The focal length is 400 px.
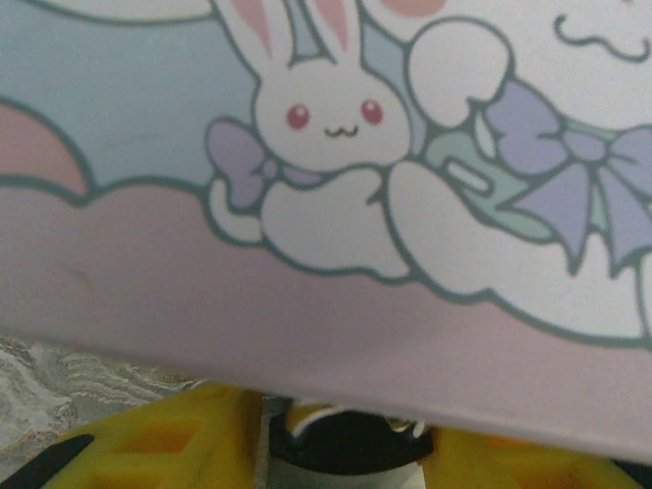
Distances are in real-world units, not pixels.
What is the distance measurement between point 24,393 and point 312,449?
0.072m

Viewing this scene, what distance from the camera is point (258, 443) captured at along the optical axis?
9.3 centimetres

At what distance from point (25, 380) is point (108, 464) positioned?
0.052 metres

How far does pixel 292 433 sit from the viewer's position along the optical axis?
0.233 feet

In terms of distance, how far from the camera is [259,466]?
0.093 metres

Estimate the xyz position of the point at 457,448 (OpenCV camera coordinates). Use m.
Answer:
(0.022, 0.033, 0.064)

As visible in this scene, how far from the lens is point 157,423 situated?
2.80 inches

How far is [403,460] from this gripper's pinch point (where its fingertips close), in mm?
24

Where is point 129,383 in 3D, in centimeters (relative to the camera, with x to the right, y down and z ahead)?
(-4.7, 3.4, 9.6)

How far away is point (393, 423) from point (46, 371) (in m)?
0.082

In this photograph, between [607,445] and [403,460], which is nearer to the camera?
[607,445]

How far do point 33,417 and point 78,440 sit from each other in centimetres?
4.2

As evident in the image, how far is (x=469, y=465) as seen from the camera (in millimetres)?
59

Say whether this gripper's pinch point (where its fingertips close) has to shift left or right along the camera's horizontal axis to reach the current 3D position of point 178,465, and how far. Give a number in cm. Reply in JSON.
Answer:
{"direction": "left", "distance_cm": 2.3}

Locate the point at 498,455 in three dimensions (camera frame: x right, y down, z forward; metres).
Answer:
(0.025, 0.031, 0.058)

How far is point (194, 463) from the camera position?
0.188ft

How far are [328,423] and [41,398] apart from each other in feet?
0.234

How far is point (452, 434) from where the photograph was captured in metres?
0.067

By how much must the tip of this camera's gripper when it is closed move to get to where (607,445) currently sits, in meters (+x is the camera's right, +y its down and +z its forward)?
(0.031, -0.011, -0.047)

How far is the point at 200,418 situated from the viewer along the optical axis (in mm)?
71

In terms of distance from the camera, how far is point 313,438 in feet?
0.233
